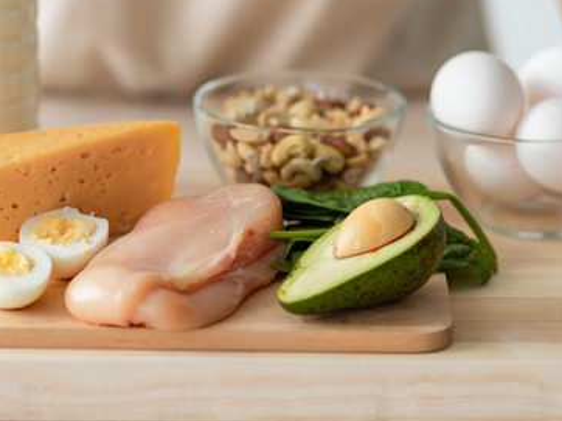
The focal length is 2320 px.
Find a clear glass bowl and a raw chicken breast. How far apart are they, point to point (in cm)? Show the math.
Clear glass bowl: pixel (520, 190), depth ~ 117.8 cm
Raw chicken breast: pixel (183, 263), depth ~ 107.0 cm
Gap across the image ~ 17.3 cm
Depth gap = 117.8 - 107.0 = 10.8 cm
Distance = sqrt(gap across the image**2 + depth gap**2) = sqrt(17.3**2 + 10.8**2) = 20.4 cm
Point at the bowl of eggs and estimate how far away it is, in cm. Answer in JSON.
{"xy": [533, 137], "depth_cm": 116.1}
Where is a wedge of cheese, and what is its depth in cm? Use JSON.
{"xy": [34, 179], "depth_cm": 111.5}
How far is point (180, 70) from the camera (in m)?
1.50
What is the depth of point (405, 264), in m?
1.04
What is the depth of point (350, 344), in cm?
104.5
